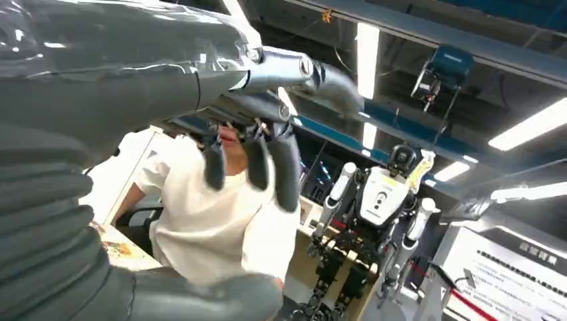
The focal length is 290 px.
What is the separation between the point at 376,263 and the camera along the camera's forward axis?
197.7cm

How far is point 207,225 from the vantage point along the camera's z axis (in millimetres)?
825

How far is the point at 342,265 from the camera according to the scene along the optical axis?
2.070m

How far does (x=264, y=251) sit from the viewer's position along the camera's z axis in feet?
2.204
